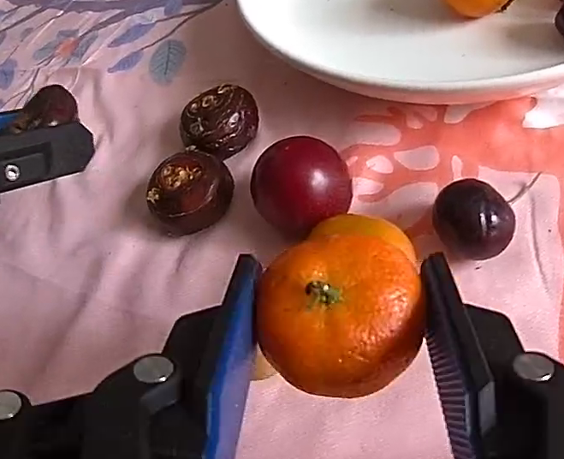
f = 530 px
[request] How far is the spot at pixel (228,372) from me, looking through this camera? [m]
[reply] Maybe 0.088 meters.
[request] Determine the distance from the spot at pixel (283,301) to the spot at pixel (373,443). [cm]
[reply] Somewhere around 8.5 centimeters.
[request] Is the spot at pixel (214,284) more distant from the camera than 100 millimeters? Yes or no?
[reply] yes
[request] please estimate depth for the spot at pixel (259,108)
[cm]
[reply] The depth is 26.5 centimeters.
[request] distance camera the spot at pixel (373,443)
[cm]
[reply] It's about 16.4 centimeters away.
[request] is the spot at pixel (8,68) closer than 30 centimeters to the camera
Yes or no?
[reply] no
